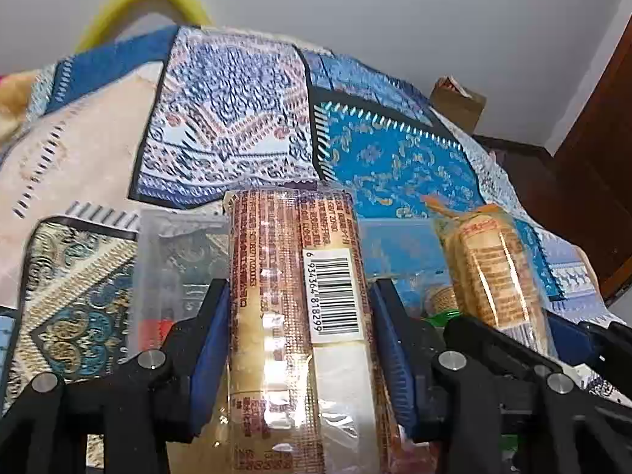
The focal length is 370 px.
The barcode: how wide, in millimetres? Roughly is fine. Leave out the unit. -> 15
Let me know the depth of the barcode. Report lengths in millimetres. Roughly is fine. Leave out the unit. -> 112
